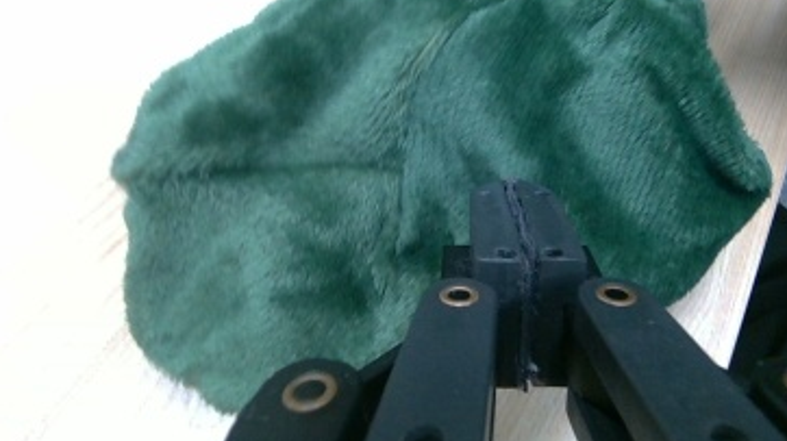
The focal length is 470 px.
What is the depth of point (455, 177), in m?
0.113
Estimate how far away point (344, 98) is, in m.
0.124
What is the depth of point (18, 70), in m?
0.171
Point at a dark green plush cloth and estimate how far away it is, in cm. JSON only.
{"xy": [451, 68], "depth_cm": 12.7}
